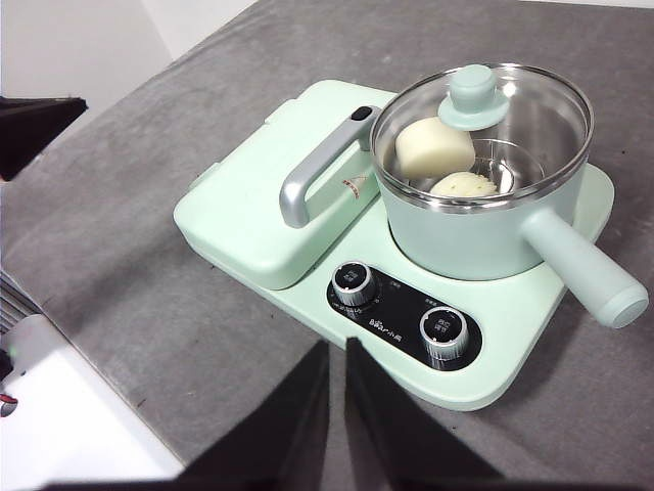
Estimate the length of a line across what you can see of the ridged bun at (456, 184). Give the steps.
Physical size ≈ 4.3 cm
Edge pixels: (435, 184), (495, 184)
Apparent size = 495 - 435 = 60 px
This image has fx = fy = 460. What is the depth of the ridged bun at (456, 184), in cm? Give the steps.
Distance from the camera = focal length × physical size / apparent size = 460 × 4.3 / 60 = 33.0 cm
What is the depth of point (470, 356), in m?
0.32
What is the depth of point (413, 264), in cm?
38.6
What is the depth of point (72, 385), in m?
0.47
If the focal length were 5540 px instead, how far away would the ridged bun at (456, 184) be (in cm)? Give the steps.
Distance from the camera = focal length × physical size / apparent size = 5540 × 4.3 / 60 = 397.0 cm
